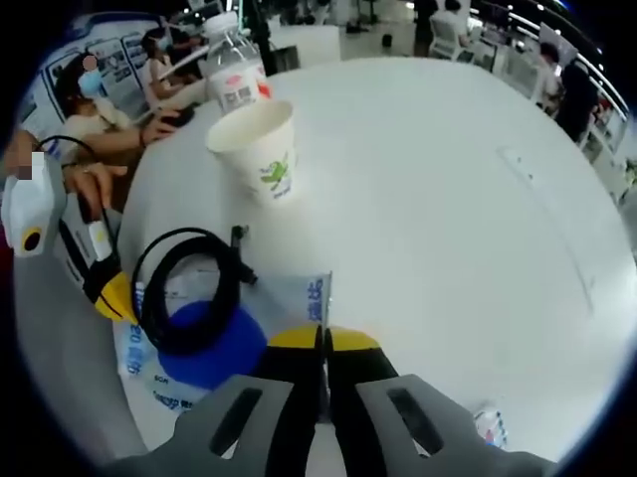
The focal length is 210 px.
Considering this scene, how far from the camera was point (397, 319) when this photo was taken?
0.444 ft

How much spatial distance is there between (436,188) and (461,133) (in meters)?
0.14

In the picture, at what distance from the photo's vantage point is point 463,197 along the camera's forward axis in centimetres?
17.9

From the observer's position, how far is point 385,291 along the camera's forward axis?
14.6cm

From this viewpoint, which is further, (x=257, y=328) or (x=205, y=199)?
(x=205, y=199)

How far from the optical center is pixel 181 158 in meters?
0.27

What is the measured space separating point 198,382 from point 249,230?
143 mm

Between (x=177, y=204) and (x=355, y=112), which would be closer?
(x=177, y=204)

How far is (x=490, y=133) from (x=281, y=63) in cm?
180.5

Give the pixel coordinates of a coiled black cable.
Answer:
(184, 298)

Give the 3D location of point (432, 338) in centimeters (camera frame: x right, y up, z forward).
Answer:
(7.9, -7.5, 12.4)

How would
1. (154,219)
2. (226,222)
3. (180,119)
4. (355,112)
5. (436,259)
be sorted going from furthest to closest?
(180,119), (355,112), (154,219), (226,222), (436,259)

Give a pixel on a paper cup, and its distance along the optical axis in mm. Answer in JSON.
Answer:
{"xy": [256, 149], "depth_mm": 131}

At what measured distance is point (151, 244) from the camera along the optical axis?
0.19m

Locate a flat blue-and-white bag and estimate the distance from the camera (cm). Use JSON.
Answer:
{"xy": [214, 353], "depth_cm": 12.5}

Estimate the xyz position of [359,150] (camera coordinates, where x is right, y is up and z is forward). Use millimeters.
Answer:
(42, 95, 222)

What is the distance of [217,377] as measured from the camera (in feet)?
0.38

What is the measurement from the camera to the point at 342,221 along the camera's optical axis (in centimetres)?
18.0

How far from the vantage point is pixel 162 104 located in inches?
37.13

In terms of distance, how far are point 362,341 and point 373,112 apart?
0.957ft
